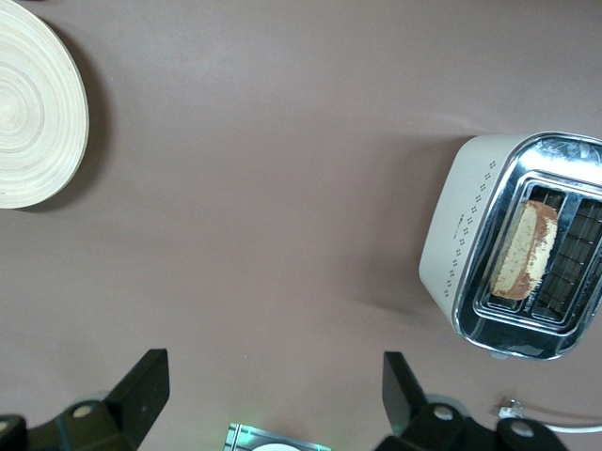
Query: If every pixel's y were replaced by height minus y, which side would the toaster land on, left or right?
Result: right
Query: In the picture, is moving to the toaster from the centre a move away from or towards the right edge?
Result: towards
